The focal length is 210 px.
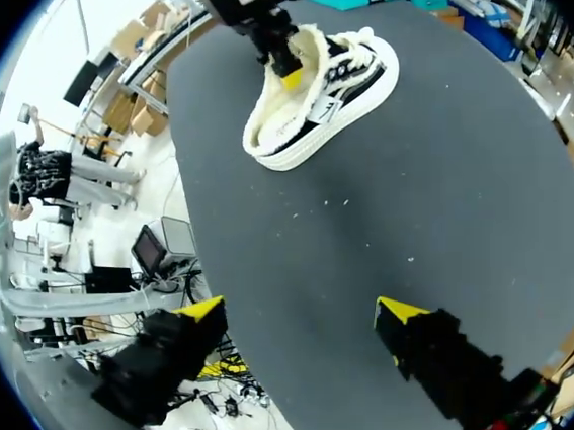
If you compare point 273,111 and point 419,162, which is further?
point 273,111

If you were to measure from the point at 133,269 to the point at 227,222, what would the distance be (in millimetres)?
1135

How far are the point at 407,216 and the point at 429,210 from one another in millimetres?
29

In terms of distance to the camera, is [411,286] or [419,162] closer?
[411,286]

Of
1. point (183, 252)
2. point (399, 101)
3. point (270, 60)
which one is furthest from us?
point (183, 252)

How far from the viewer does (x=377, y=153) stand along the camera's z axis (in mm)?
232

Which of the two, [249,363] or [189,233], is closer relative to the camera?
[249,363]

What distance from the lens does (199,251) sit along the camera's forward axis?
0.293 m

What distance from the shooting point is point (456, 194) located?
18.9cm

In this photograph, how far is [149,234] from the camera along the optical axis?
0.948 metres

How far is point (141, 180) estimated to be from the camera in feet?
5.484

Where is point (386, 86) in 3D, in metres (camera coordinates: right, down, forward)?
(0.126, -0.168, 0.217)

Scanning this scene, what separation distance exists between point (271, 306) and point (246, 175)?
0.576ft

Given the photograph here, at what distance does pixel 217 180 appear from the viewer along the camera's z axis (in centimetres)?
30.6

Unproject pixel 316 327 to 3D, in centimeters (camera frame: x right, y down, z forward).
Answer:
(3.2, 12.8, 21.7)

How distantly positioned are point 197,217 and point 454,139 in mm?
381

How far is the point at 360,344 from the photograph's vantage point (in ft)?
0.641

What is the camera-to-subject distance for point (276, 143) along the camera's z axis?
22.7cm

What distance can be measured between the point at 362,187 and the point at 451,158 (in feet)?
0.412

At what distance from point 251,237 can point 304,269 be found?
79mm

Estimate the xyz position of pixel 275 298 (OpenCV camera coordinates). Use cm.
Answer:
(-1.4, 10.0, 24.0)

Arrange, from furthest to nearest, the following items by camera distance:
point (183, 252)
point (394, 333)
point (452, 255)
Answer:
1. point (183, 252)
2. point (452, 255)
3. point (394, 333)

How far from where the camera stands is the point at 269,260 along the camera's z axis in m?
0.252
